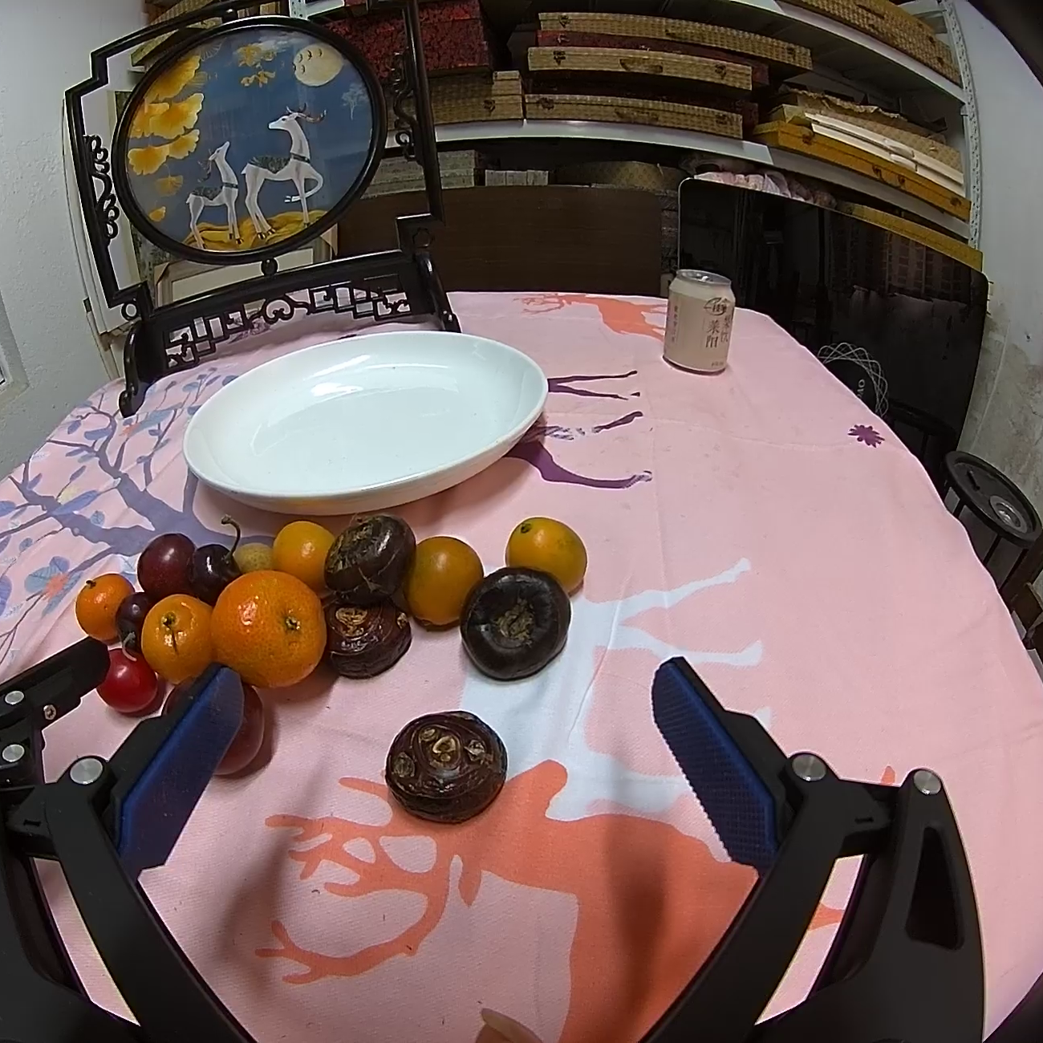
Question: Looking at the dark wrinkled passion fruit located at (x=517, y=617), how wide is it?
Answer: roughly 4.2 centimetres

Question: How far are the drink can located at (x=699, y=309) and the dark brown wrinkled fruit located at (x=445, y=765) from each other?
Answer: roughly 41.0 centimetres

Question: How far is the dark wrinkled passion fruit located at (x=517, y=617) from the white plate located at (x=374, y=421)?
Answer: roughly 21.8 centimetres

